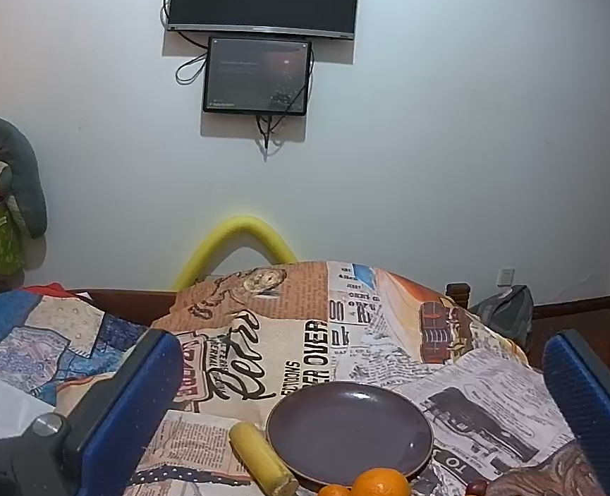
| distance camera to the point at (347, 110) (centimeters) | 168 |
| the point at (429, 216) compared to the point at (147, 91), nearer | point at (147, 91) |
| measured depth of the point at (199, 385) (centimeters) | 58 |
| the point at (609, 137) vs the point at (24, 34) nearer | point at (24, 34) |
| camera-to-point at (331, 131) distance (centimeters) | 169 |
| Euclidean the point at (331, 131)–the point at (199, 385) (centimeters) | 132 |
